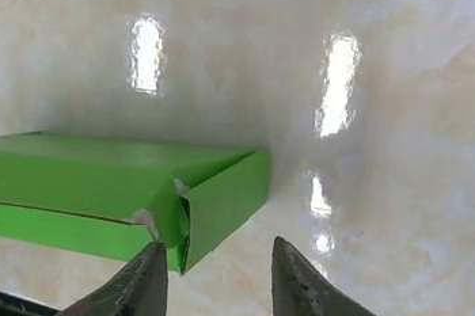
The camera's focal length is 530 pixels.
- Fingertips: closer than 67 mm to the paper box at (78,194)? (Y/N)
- Y
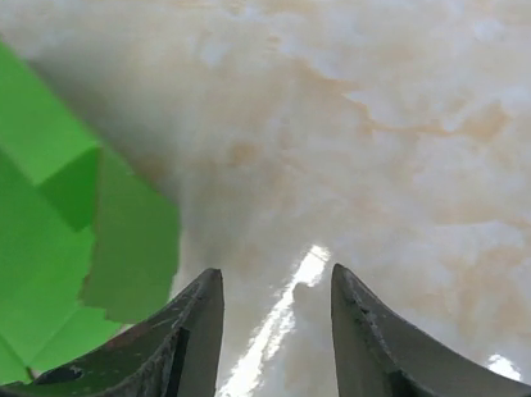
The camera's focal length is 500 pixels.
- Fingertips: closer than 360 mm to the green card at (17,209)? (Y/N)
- Y
